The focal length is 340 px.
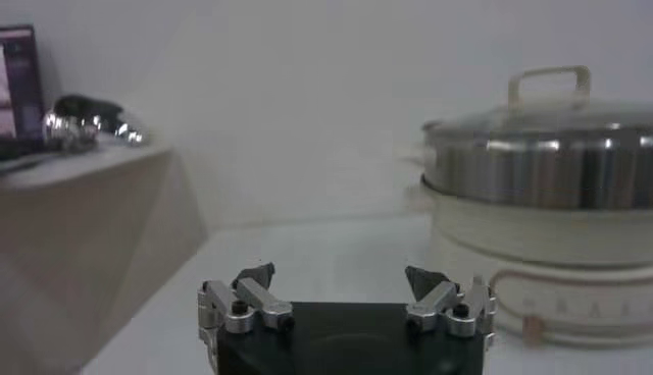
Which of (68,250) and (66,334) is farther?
(66,334)

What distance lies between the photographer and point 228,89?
716mm

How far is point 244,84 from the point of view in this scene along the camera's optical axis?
0.713m

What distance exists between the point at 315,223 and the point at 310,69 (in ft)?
1.095

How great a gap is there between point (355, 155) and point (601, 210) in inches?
19.49

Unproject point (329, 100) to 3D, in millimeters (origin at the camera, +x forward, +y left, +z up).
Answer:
(718, -2, 189)

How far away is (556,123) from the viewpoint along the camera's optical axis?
32.2 centimetres

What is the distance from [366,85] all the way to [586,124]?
0.461 metres

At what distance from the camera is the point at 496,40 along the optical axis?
0.680 metres

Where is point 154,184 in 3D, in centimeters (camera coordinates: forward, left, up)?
(77.8, 40.5, 0.9)

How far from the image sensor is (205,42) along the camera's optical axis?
693mm

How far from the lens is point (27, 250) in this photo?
837mm

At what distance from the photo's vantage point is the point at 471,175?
0.355 metres

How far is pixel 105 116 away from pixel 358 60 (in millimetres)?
521

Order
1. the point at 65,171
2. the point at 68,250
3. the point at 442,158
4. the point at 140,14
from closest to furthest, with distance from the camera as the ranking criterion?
the point at 442,158
the point at 65,171
the point at 140,14
the point at 68,250

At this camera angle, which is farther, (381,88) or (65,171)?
(381,88)

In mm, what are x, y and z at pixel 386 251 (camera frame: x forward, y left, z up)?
(601, -104, -111)

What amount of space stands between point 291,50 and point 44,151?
541mm

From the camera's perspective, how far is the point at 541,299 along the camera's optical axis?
1.109ft

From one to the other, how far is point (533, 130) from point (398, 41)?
0.451 metres

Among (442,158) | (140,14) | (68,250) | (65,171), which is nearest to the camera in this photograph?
(442,158)

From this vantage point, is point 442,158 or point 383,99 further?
point 383,99

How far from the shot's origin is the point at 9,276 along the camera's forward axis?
33.84 inches
